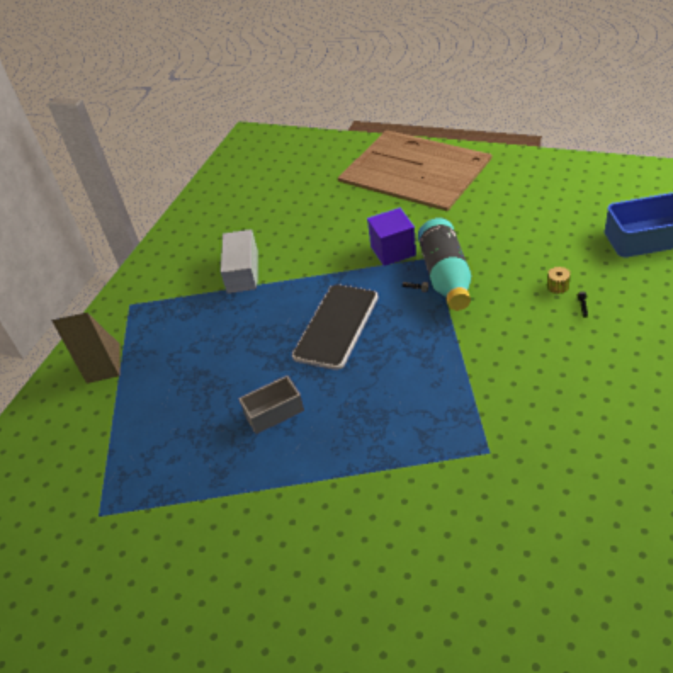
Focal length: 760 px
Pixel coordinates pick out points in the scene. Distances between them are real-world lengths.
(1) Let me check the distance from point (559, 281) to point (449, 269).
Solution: 15.1 cm
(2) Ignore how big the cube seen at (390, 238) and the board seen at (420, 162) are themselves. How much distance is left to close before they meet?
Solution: 8.3 cm
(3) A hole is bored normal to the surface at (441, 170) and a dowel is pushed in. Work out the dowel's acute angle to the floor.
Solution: 90 degrees
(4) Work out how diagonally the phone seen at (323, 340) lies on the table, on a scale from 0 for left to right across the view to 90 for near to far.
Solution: 68 degrees
